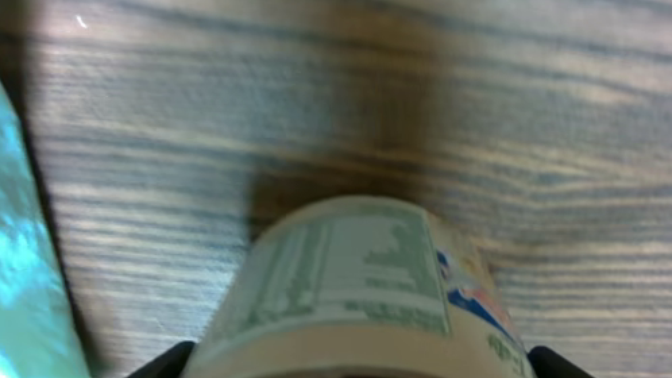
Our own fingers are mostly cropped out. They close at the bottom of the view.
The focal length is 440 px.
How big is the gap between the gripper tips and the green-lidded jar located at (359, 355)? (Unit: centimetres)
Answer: About 3.8 cm
